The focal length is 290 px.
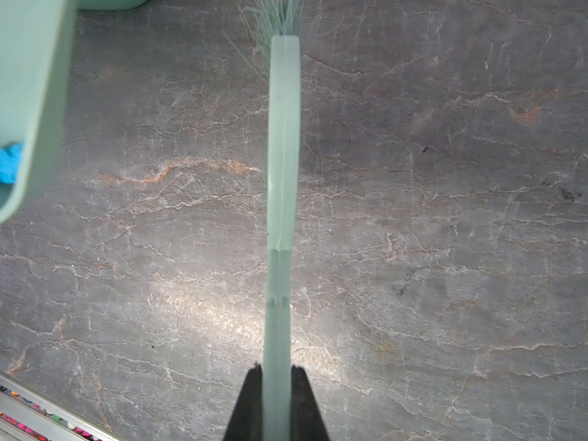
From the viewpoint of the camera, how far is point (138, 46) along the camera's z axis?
277mm

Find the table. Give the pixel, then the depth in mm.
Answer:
[478,285], 248 mm

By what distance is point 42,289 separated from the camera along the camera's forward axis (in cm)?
30.1

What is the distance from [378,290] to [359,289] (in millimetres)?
16

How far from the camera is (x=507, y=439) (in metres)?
0.250

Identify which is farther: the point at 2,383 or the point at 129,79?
the point at 2,383

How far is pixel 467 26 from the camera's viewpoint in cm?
24.2

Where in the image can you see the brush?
(283, 153)

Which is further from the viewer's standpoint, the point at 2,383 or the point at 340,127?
the point at 2,383

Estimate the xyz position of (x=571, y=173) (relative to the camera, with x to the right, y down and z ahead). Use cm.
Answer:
(21.3, -3.4, 23.8)

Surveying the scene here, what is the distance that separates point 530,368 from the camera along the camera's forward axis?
24.6 cm

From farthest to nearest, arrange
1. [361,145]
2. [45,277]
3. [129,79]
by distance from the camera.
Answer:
[45,277], [129,79], [361,145]

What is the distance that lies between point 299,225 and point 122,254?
7.38 inches

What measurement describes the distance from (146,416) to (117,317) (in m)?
0.102

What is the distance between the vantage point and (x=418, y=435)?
25.8 centimetres

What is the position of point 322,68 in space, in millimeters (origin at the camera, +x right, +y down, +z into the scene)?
(25, -126, 256)

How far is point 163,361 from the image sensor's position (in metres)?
0.285

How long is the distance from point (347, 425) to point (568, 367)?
0.182 m

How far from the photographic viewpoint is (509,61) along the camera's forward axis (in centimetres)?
24.0
